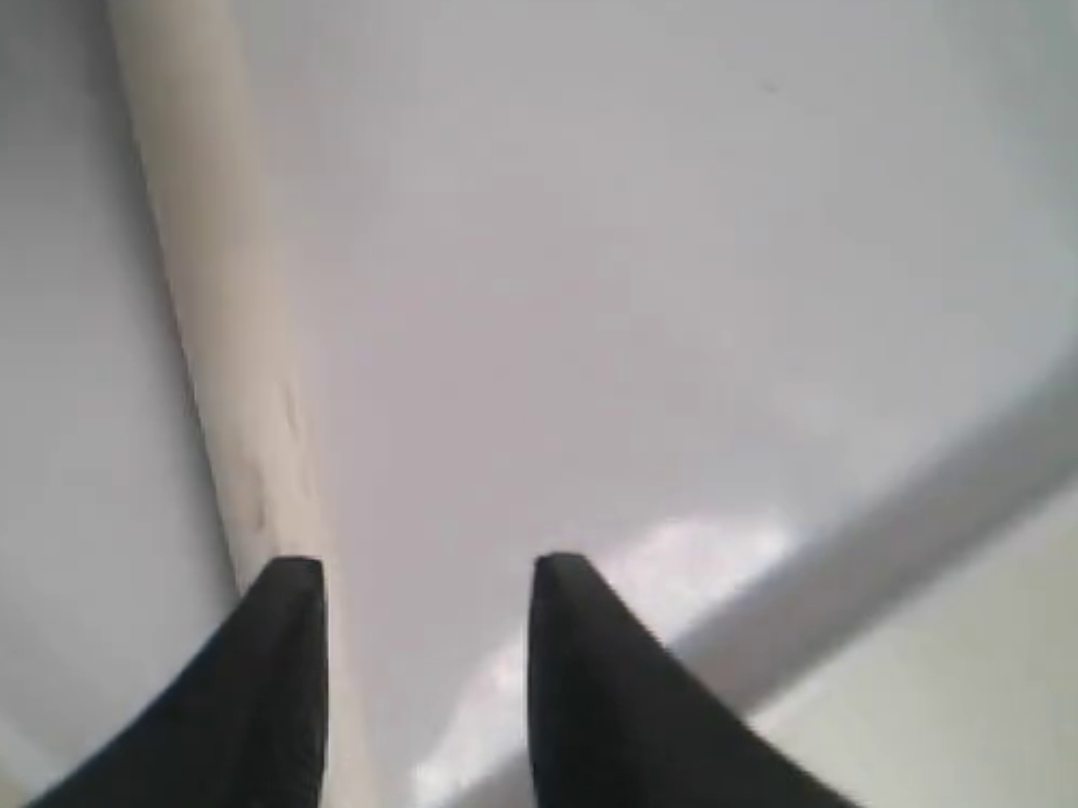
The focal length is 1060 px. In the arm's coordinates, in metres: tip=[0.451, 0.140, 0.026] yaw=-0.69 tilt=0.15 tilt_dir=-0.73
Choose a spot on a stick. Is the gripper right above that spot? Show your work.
Stick: at (210, 297)
Going straight down, the gripper lands at: (382, 464)
Offset right in the picture ≈ -0.024 m
Offset up in the picture ≈ 0.027 m
Picture right, in the arm's axes = (cos(yaw), sin(yaw)) = (cos(-0.69), sin(-0.69)) = (0.771, -0.637)
Picture up, in the arm's axes = (-sin(yaw), cos(yaw)) = (0.637, 0.771)
Move = offset right × picture right + offset up × picture up = -0.024 × (0.771, -0.637) + 0.027 × (0.637, 0.771) = (-0.001, 0.036) m
Goal = tip + move = (0.451, 0.140) + (-0.001, 0.036) = (0.450, 0.176) m
Distance to move = √((-0.001)² + 0.036²) = 0.036 m
Lined up (within 0.02 m)? 0.036 ≥ 0.02, so no
